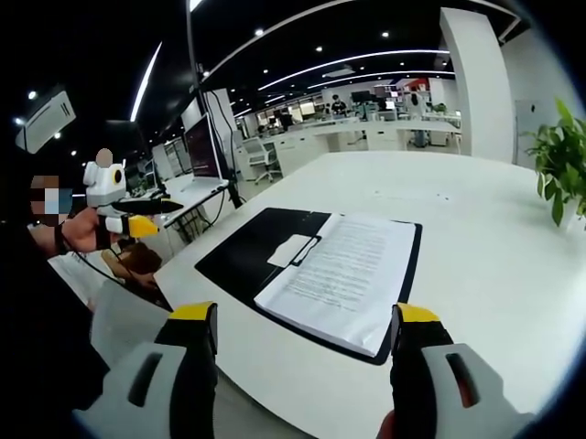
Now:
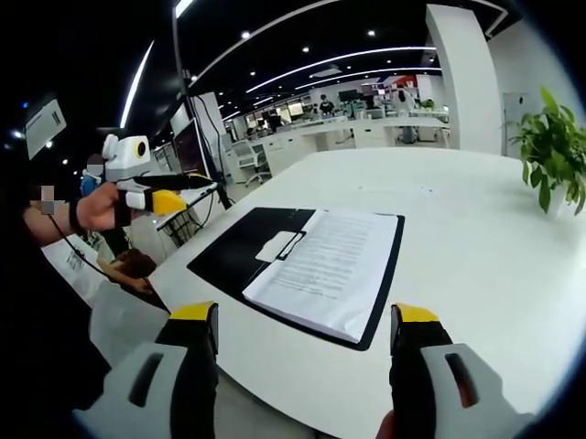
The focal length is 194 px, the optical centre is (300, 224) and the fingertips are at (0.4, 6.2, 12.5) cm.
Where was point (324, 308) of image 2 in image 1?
[342, 321]
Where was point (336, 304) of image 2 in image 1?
[354, 316]
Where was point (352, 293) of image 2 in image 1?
[370, 305]
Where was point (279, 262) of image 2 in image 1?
[293, 268]
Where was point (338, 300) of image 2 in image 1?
[356, 312]
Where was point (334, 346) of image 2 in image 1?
[349, 359]
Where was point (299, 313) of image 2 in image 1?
[315, 324]
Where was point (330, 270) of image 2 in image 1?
[348, 279]
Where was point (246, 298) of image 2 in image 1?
[258, 305]
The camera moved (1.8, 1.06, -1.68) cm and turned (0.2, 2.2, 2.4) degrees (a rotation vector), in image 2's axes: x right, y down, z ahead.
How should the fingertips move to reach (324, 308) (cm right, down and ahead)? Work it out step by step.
Same point in image 1: (342, 321)
Lens distortion: too large to triangulate
Estimated depth ≈ 25.6 cm
Right of the camera ≈ 3.4 cm
Down from the camera ≈ 12.1 cm
From the fingertips = (right, down, depth) − fingertips = (3.4, 12.1, 25.6) − (0.4, 6.2, 12.5) = (3.0, 5.9, 13.1) cm
Between the fingers? no
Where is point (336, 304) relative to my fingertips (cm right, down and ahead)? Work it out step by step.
Same point in image 1: (354, 316)
Lens distortion: too large to triangulate
Estimated depth ≈ 25.8 cm
Right of the camera ≈ 5.1 cm
Down from the camera ≈ 11.5 cm
From the fingertips = (right, down, depth) − fingertips = (5.1, 11.5, 25.8) − (0.4, 6.2, 12.5) = (4.7, 5.3, 13.3) cm
Between the fingers? no
